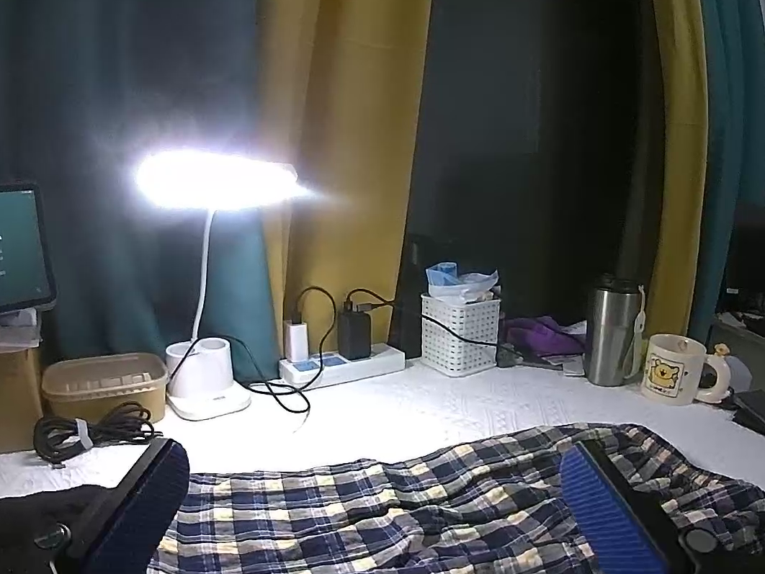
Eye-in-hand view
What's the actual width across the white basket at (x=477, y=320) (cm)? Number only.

12.0

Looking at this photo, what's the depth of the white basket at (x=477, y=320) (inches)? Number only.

25.9

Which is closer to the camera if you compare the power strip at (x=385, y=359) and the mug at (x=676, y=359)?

mug

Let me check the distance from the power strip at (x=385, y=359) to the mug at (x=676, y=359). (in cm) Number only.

44.3

